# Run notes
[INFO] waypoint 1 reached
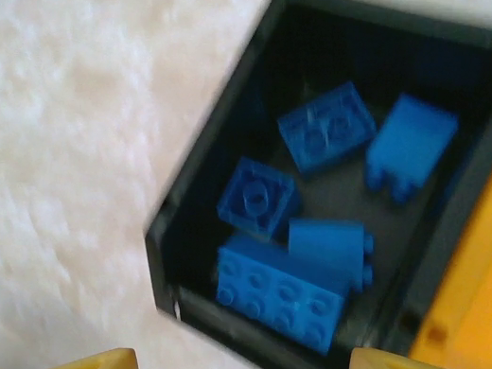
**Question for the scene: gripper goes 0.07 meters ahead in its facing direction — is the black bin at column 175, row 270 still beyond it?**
yep

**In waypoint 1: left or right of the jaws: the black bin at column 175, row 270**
left

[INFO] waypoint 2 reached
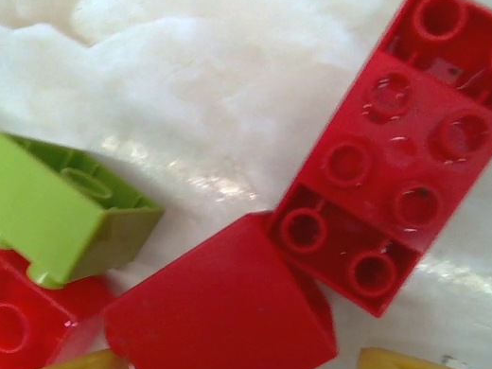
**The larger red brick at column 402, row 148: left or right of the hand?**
right

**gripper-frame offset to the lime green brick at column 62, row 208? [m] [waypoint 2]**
0.038 meters left; 0.042 meters up; 0.003 meters forward

